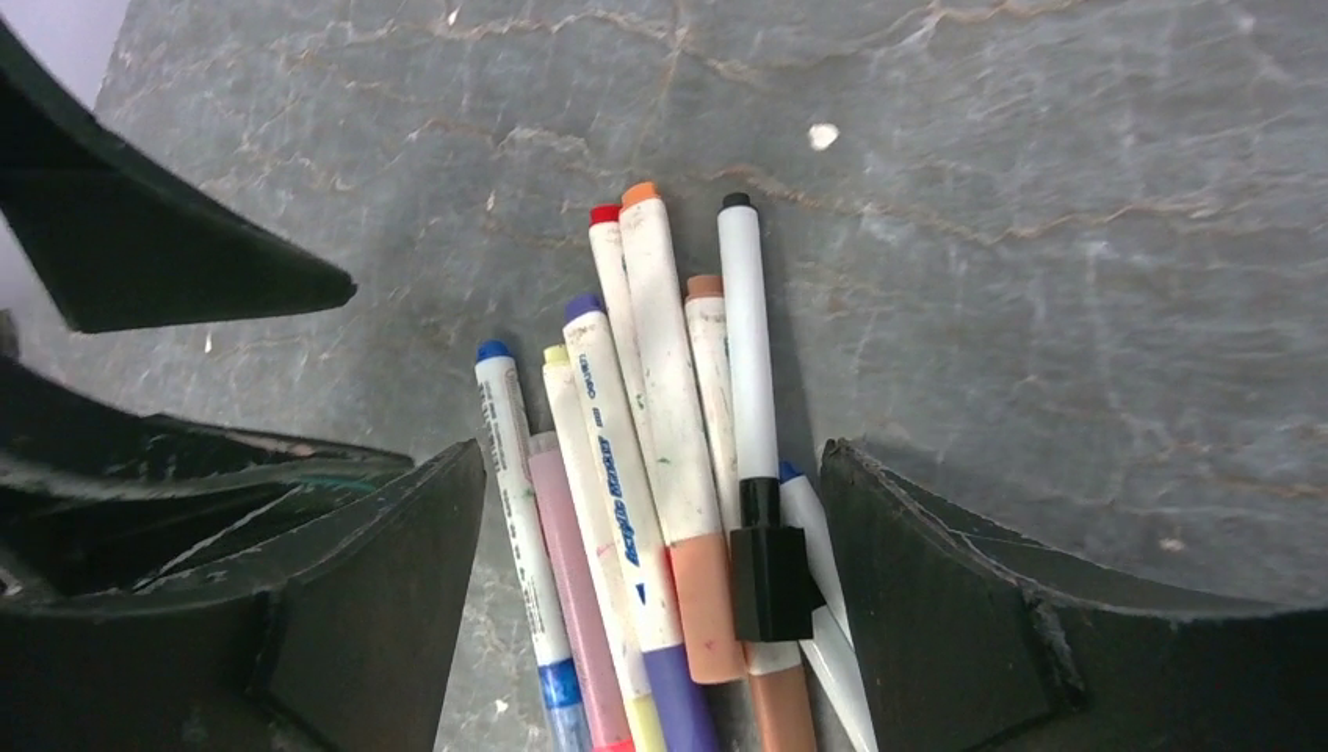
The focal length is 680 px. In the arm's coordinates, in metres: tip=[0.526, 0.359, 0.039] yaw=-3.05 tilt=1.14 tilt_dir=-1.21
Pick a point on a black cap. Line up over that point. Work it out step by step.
Black cap: at (771, 580)
Going straight down, the gripper lands at: (675, 457)
Offset right in the image ≈ 0.024 m
Offset up in the image ≈ -0.026 m
Image right, in the arm's axes = (cos(yaw), sin(yaw)) = (cos(-3.05), sin(-3.05)) = (-0.996, -0.091)
Image up, in the arm's axes = (-sin(yaw), cos(yaw)) = (0.091, -0.996)
Move = offset right × image right + offset up × image up = 0.024 × (-0.996, -0.091) + (-0.026) × (0.091, -0.996) = (-0.026, 0.024) m
Target = tip + move = (0.526, 0.359) + (-0.026, 0.024) = (0.500, 0.383) m
Distance to move = √((-0.026)² + 0.024²) = 0.035 m
Lined up to begin with (within 0.02 m)? 0.035 ≥ 0.02, so no
